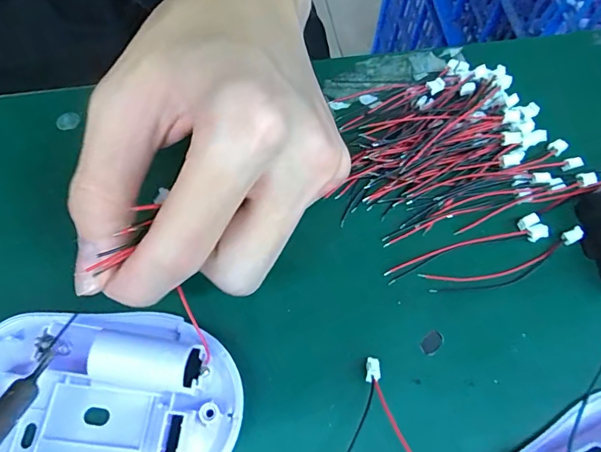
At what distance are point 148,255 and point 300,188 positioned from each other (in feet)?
0.159

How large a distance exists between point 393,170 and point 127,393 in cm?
13.6

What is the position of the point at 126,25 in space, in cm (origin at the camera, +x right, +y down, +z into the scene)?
(-10.9, -12.5, 27.7)

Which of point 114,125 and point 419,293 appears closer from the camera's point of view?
point 114,125

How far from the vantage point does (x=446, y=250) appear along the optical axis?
183mm

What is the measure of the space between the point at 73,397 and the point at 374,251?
0.405 feet

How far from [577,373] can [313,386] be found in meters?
0.094

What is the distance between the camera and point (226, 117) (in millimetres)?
116

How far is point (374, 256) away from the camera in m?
0.182

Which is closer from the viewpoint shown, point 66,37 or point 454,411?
point 454,411

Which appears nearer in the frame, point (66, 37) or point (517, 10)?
point (66, 37)

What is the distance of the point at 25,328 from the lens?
0.162m

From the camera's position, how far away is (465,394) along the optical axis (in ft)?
0.524

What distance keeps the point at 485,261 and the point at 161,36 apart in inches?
5.88

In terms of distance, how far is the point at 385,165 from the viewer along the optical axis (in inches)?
7.66

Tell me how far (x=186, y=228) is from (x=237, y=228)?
1.9 centimetres

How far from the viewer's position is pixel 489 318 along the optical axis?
17.1cm

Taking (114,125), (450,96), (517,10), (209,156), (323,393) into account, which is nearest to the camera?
(209,156)

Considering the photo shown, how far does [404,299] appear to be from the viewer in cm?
17.4

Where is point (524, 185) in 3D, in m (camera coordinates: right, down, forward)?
(0.098, -0.018, 0.193)

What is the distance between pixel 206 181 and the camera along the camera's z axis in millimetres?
119

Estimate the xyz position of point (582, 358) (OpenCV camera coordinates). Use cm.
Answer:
(10.2, 4.8, 15.9)

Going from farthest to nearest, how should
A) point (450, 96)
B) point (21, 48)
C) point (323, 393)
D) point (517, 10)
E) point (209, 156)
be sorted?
point (517, 10)
point (21, 48)
point (450, 96)
point (323, 393)
point (209, 156)
